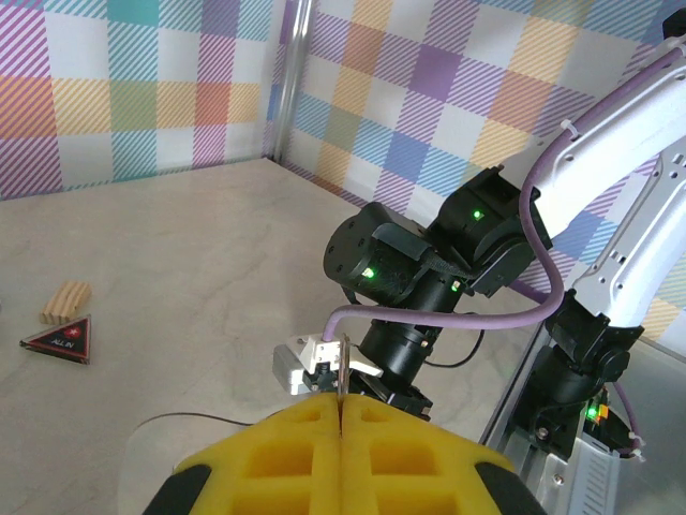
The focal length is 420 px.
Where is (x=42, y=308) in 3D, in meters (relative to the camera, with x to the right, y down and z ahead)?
(-0.326, 0.055, 0.460)

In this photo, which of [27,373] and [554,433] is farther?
[554,433]

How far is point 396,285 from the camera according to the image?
329 mm

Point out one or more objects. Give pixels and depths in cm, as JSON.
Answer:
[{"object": "dark-red triangular trinket", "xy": [62, 340], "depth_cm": 42.3}]

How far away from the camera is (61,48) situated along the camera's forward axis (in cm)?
61.2

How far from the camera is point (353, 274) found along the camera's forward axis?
315mm

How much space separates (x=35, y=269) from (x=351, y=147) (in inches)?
26.76

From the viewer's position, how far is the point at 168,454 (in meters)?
0.360

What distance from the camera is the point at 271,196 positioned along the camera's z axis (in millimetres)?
857

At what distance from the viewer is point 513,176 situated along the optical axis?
1.153 feet

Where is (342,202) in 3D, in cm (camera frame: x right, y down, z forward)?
(1.2, -12.3, 92.0)

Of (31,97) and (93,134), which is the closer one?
(31,97)

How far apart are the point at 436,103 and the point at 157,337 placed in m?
0.679

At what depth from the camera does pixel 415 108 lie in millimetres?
871

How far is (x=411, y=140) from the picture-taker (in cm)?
89.6

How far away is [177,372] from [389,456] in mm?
410

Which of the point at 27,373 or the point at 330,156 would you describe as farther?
the point at 330,156
